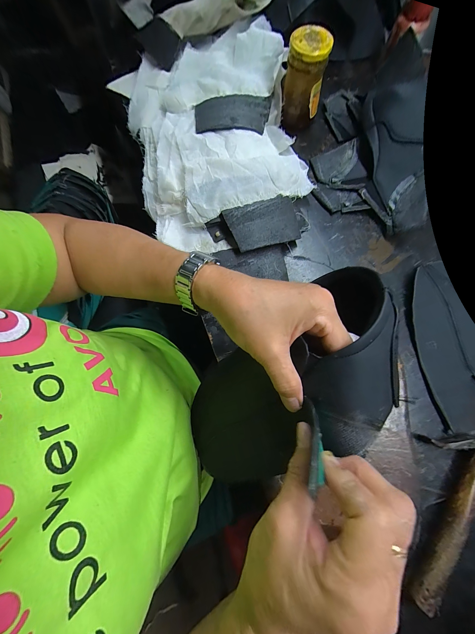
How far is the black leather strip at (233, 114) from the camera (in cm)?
36.0
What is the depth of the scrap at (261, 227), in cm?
32.5
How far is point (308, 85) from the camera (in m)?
0.339
